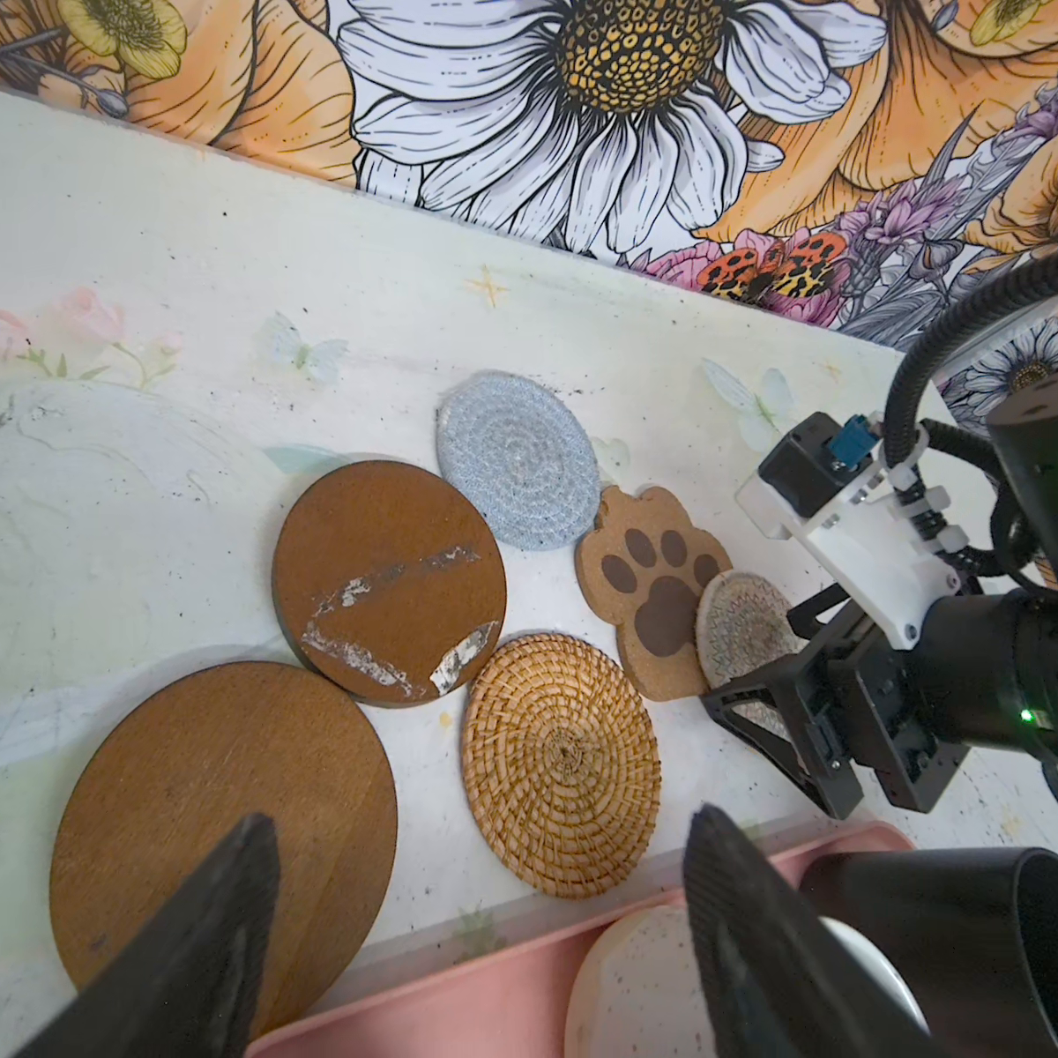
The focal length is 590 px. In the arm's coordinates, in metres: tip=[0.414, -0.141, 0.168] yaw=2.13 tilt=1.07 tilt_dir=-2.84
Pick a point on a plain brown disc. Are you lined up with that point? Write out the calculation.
Plain brown disc: pixel (221, 751)
Where the gripper would land if lowered straight down: (303, 881)
Gap right in the image ≈ -0.035 m
Gap up in the image ≈ 0.037 m
Image right, in the arm's axes = (cos(yaw), sin(yaw)) = (cos(2.13), sin(2.13)) = (-0.531, 0.848)
Image up, in the arm's axes = (-sin(yaw), cos(yaw)) = (-0.848, -0.531)
Move = gap right * image right + gap up * image up = -0.035 * (-0.531, 0.848) + 0.037 * (-0.848, -0.531) = (-0.013, -0.049) m
New position = tip + move = (0.414, -0.141) + (-0.013, -0.049) = (0.401, -0.190) m
Length of the move = sqrt((-0.013)^2 + (-0.049)^2) = 0.051 m
Lined up (within 0.02 m)? 0.051 >= 0.02, so no
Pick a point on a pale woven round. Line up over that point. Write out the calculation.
Pale woven round: pixel (556, 740)
Where the gripper would land if lowered straight down: (303, 881)
Gap right in the image ≈ 0.109 m
Gap up in the image ≈ 0.053 m
Image right, in the arm's axes = (cos(yaw), sin(yaw)) = (cos(2.13), sin(2.13)) = (-0.531, 0.848)
Image up, in the arm's axes = (-sin(yaw), cos(yaw)) = (-0.848, -0.531)
Move = gap right * image right + gap up * image up = 0.109 * (-0.531, 0.848) + 0.053 * (-0.848, -0.531) = (-0.103, 0.064) m
New position = tip + move = (0.414, -0.141) + (-0.103, 0.064) = (0.311, -0.077) m
Length of the move = sqrt((-0.103)^2 + 0.064^2) = 0.121 m
Lined up before moving (within 0.02 m)? 0.121 >= 0.02, so no
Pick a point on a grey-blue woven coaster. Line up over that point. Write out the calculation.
Grey-blue woven coaster: pixel (516, 457)
Where the gripper would land if lowered straight down: (303, 881)
Gap right in the image ≈ 0.090 m
Gap up in the image ≈ 0.196 m
Image right, in the arm's axes = (cos(yaw), sin(yaw)) = (cos(2.13), sin(2.13)) = (-0.531, 0.848)
Image up, in the arm's axes = (-sin(yaw), cos(yaw)) = (-0.848, -0.531)
Move = gap right * image right + gap up * image up = 0.090 * (-0.531, 0.848) + 0.196 * (-0.848, -0.531) = (-0.214, -0.028) m
New position = tip + move = (0.414, -0.141) + (-0.214, -0.028) = (0.200, -0.169) m
Length of the move = sqrt((-0.214)^2 + (-0.028)^2) = 0.216 m
Lined up before moving (within 0.02 m)? 0.216 >= 0.02, so no
